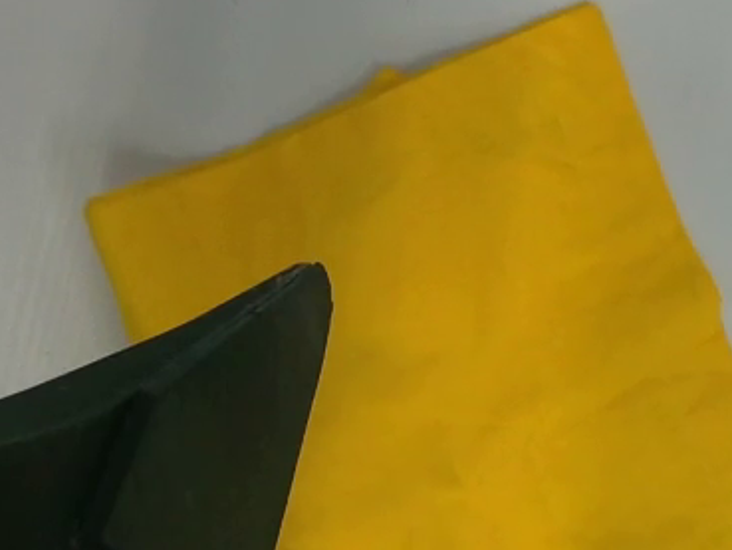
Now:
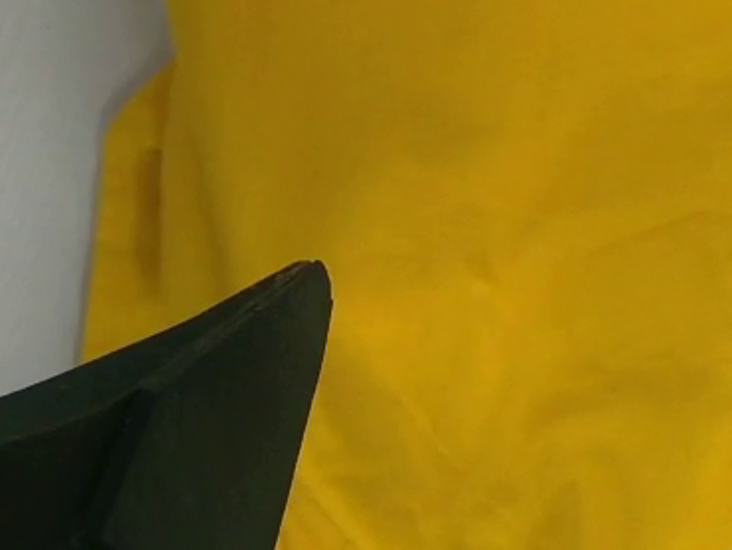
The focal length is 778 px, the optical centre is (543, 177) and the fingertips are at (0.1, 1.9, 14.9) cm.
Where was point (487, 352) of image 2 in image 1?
[466, 547]
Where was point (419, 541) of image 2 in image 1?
out of view
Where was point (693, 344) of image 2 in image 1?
[667, 496]
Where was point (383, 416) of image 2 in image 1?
out of view
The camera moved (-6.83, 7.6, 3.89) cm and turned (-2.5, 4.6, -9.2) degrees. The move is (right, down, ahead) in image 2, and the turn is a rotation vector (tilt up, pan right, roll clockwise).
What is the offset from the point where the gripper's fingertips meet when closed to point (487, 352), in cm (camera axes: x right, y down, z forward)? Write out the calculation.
Same point in image 1: (466, 547)
Lens distortion: small
Corrected for the turn = (466, 547) rotated by (2.5, -4.6, 9.2) degrees = (349, 489)
Parallax in x = 349 - 487 = -138 px
Pixels from centre = 349 - 543 = -194 px
Depth = (focal length * move right - pixels from centre * move ahead) / parallax = (778 * (-6.83) - (-194) * 3.89) / (-138) = (-5313.74 - (-754.66)) / (-138) = -4559.08 / (-138) = 33.0 cm
Right of the camera = (x - centre x) * depth / focal length = (487 - 543) * 33.0 / 778 = -2.4 cm
Down from the camera = (y - centre y) * depth / focal length = (352 - 177) * 33.0 / 778 = 7.4 cm
Offset = (right, down, depth) - fingertips = (-2.4, 7.4, 33.0) - (0.1, 1.9, 14.9) = (-2.5, 5.5, 18.1) cm
Would the fingertips close on that exact spot? no
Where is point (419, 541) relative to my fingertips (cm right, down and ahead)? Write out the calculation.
Same point in image 1: out of view, so can't triangulate
Depth: about 33.0 cm
Right of the camera = (x - centre x) * depth / focal length = (419 - 543) * 33.0 / 778 = -5.3 cm
Down from the camera = (y - centre y) * depth / focal length = (541 - 177) * 33.0 / 778 = 15.4 cm
Offset = (right, down, depth) - fingertips = (-5.3, 15.4, 33.0) - (0.1, 1.9, 14.9) = (-5.4, 13.5, 18.1) cm
Would the fingertips close on that exact spot? no
